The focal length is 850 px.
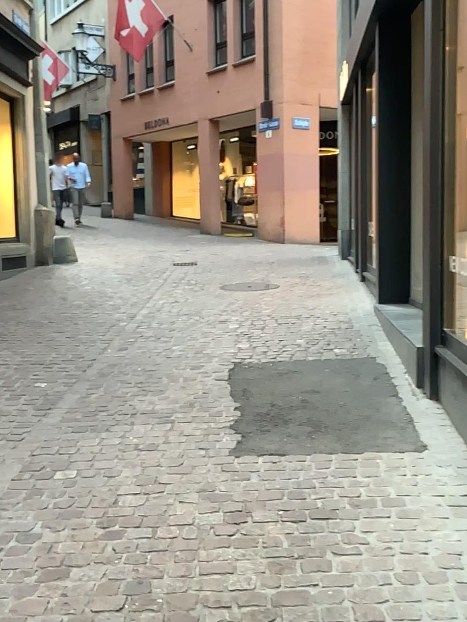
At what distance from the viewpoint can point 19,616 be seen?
2.60 meters

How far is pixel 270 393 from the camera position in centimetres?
501

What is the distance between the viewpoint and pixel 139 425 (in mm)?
4508

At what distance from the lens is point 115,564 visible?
2.91 m

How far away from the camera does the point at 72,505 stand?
3453 mm

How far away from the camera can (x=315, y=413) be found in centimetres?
457

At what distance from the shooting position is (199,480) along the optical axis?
3.67 m

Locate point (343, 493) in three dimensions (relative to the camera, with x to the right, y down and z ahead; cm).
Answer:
(44, 74, 345)

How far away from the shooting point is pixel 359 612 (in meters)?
2.52

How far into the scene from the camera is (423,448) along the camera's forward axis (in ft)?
12.9
